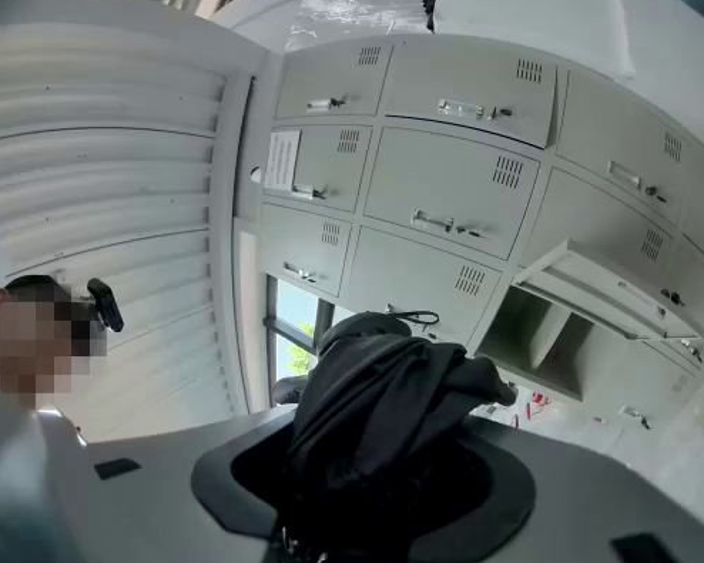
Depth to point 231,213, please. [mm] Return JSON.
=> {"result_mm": 1527}
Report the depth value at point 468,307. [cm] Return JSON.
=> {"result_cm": 53}
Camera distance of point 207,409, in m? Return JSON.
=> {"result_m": 1.98}
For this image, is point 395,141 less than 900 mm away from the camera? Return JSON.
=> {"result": true}
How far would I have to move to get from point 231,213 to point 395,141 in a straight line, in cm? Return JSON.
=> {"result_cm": 145}
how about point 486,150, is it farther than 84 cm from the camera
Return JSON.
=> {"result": false}
